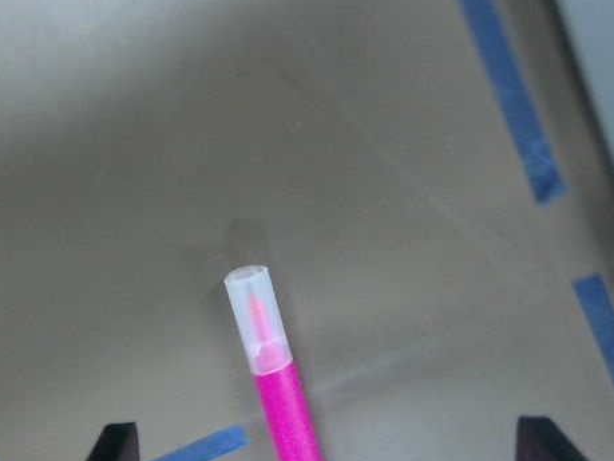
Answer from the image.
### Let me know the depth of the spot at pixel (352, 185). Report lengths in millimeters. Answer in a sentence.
From the viewpoint of this photo, the spot at pixel (352, 185) is 215 millimeters away.

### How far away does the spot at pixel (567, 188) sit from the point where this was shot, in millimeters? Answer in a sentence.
From where the picture was taken, the spot at pixel (567, 188) is about 216 millimeters away.

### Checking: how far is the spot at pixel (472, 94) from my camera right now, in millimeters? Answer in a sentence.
The camera's distance to the spot at pixel (472, 94) comes out to 207 millimeters.

